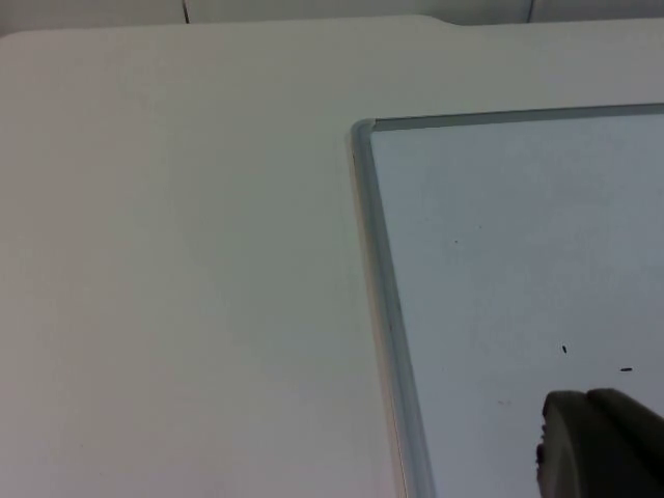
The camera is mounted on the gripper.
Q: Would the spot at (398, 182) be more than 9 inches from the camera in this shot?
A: yes
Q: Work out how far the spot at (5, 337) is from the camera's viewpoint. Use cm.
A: 43.8 centimeters
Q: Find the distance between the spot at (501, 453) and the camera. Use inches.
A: 15.4 inches
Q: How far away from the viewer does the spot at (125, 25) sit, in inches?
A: 28.0 inches
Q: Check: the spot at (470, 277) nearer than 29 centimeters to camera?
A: no
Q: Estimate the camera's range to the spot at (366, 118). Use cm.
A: 61.3 centimeters
